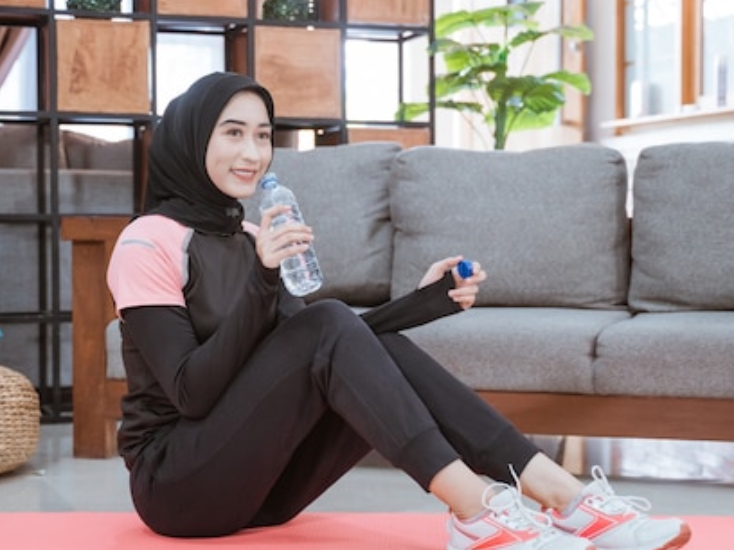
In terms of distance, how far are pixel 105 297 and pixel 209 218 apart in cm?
142

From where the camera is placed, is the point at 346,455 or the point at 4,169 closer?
the point at 346,455

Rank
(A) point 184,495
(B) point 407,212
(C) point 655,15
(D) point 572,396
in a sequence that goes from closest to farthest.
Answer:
(A) point 184,495
(D) point 572,396
(B) point 407,212
(C) point 655,15

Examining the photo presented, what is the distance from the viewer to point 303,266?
2.33 metres

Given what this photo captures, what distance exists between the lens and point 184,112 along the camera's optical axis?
2323 mm

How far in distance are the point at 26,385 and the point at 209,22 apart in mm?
1446

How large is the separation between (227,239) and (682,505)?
1.22 meters

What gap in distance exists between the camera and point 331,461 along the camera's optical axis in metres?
2.39

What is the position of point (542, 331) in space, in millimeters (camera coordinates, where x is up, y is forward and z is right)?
(-136, 3269, 421)

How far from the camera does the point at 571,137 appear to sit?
7.85 m

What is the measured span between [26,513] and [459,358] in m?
1.08

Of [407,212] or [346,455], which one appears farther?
[407,212]

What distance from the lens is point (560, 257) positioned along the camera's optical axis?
12.0 ft

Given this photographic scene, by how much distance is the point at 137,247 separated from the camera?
227 cm

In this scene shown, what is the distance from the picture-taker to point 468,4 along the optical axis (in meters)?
8.33

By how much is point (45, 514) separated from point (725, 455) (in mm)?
1897

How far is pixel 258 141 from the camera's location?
2355 mm

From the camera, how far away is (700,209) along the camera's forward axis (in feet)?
11.6

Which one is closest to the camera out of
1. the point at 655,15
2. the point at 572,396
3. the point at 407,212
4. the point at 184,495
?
the point at 184,495

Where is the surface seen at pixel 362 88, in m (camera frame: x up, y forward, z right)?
(1.40, 10.20, -0.03)

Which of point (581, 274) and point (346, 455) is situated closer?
point (346, 455)

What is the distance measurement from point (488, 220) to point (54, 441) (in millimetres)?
1415

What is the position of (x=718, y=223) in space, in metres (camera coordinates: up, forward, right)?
(0.13, 3.51, 0.91)
